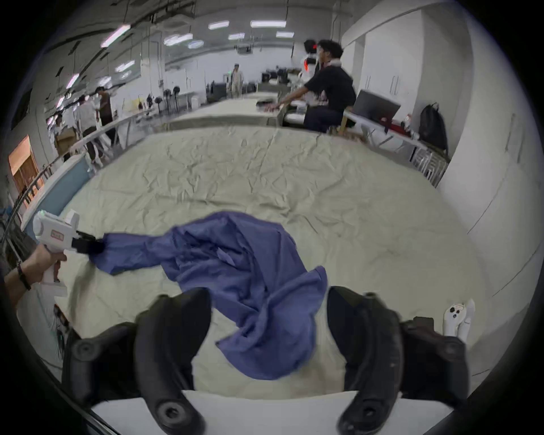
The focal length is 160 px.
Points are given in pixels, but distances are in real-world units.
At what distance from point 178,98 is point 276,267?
7459 mm

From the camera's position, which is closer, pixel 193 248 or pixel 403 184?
pixel 193 248

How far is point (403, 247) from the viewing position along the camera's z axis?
32.0 centimetres

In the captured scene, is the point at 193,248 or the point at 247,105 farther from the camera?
the point at 247,105

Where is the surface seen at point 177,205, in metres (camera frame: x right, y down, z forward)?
(-0.254, -0.034, 0.383)

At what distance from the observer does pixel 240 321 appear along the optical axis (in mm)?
204

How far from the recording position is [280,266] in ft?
0.753

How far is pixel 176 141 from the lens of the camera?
72.8 centimetres

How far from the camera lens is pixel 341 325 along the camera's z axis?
7.7 cm

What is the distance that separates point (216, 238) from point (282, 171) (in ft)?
1.117

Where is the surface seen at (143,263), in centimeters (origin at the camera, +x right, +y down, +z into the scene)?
(-26.8, 9.4, 25.7)

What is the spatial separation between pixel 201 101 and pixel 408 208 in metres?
7.503

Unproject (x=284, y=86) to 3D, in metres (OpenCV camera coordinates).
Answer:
(0.396, -4.189, 3.986)

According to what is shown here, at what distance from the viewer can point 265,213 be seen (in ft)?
1.241

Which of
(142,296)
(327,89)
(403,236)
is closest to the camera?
(142,296)

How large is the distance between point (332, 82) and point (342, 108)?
0.260 meters

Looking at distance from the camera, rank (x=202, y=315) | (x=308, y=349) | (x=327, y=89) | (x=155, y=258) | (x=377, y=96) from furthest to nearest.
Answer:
(x=327, y=89) → (x=377, y=96) → (x=155, y=258) → (x=308, y=349) → (x=202, y=315)

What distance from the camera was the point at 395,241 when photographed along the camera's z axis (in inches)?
13.17

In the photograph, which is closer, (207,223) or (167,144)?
(207,223)

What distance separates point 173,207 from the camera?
0.377 meters

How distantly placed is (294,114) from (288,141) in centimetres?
164.8

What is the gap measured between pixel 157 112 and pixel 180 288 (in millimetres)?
7886

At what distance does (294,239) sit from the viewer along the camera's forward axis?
33.2cm
